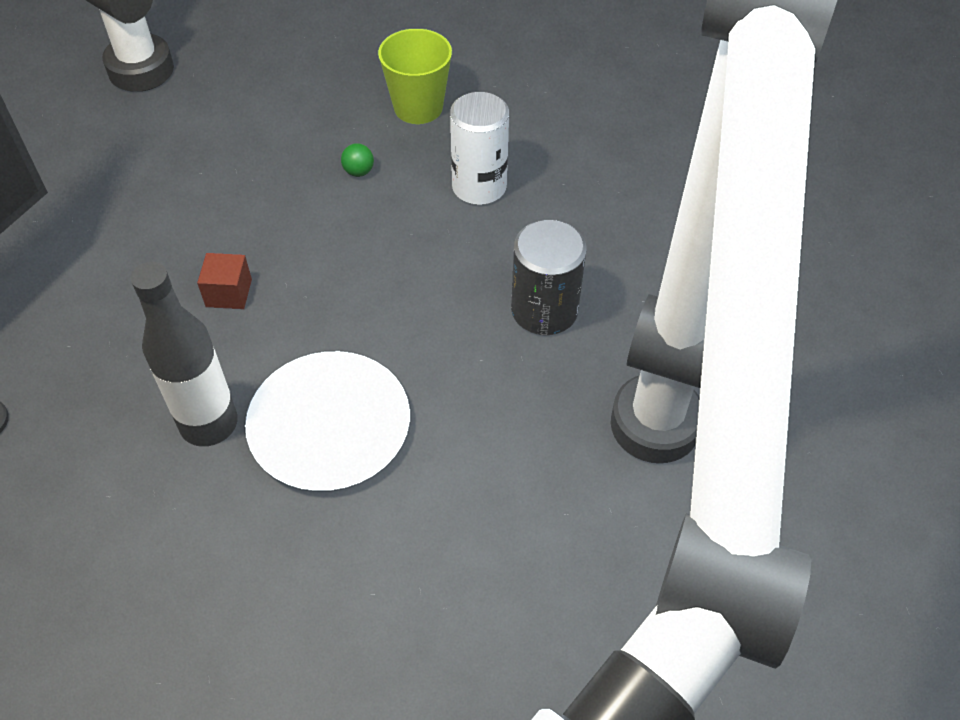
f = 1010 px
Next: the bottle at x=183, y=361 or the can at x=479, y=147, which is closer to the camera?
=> The bottle is in front.
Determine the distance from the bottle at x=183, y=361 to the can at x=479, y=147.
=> Best guess: 42.3 cm.
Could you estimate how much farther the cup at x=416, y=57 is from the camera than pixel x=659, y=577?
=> Around 35.3 cm, I think.
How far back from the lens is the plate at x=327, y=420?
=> I'd say 103.3 cm.
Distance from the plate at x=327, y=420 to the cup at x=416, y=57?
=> About 52.3 cm.
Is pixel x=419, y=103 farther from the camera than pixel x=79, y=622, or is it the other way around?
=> Pixel x=419, y=103.
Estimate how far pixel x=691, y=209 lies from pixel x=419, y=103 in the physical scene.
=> They're about 58.2 cm apart.
